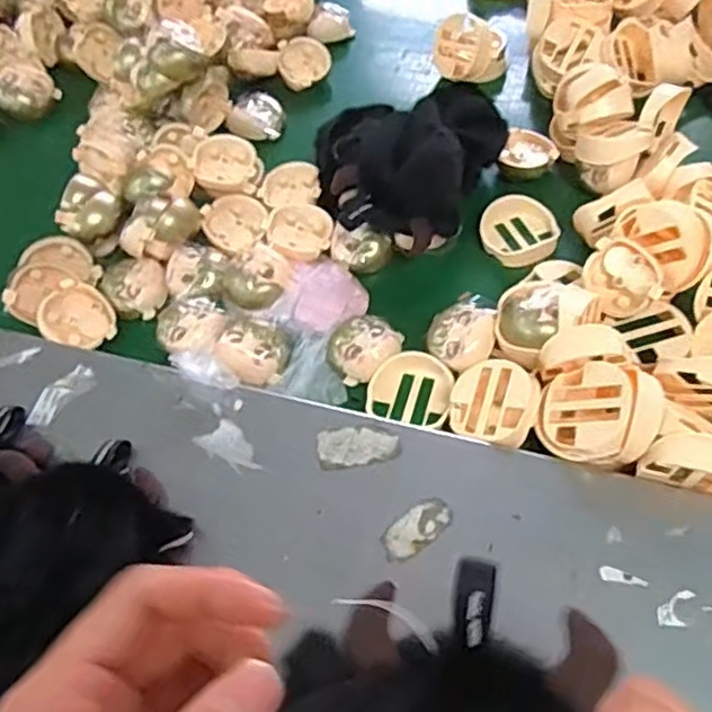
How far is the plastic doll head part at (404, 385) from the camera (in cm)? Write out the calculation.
Endpoints: (369, 380), (450, 397)
Real size ≈ 5.4 cm
Size in pixels = √((450 - 369)² + (397 - 380)²) = 83 px
Focal length ≈ 700 px
Distance from the camera = focal length × real size / size in pixels = 700 × 5.4 / 83 = 45.5 cm
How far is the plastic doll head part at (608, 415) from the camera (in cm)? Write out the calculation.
Endpoints: (538, 415), (664, 415)
Real size ≈ 7.2 cm
Size in pixels = 664 - 538 = 126 px
Distance from the camera = focal length × real size / size in pixels = 700 × 7.2 / 126 = 40.0 cm
